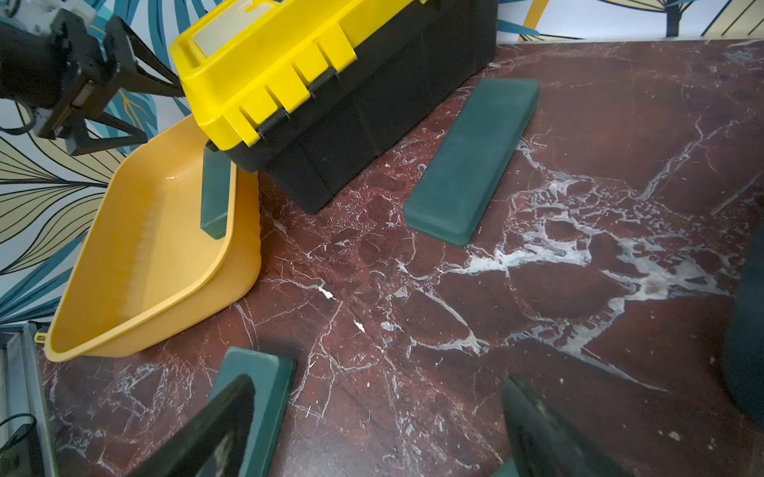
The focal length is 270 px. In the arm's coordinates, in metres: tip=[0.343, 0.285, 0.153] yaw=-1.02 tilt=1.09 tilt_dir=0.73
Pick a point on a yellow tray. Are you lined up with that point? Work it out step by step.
Yellow tray: pixel (155, 275)
Where the gripper would land if lowered vertically: (433, 412)
Error right in the picture ≈ -0.388 m
Error up in the picture ≈ 0.161 m
Picture right, in the arm's axes = (cos(yaw), sin(yaw)) = (cos(-1.02), sin(-1.02)) = (0.523, -0.852)
Picture up, in the arm's axes = (-sin(yaw), cos(yaw)) = (0.852, 0.523)
Move = error right × picture right + error up × picture up = -0.388 × (0.523, -0.852) + 0.161 × (0.852, 0.523) = (-0.066, 0.415) m
Target = tip + move = (0.343, 0.285) + (-0.066, 0.415) = (0.277, 0.700) m
Distance to move = √((-0.066)² + 0.415²) = 0.420 m
Lined up (within 0.02 m)? 0.420 ≥ 0.02, so no
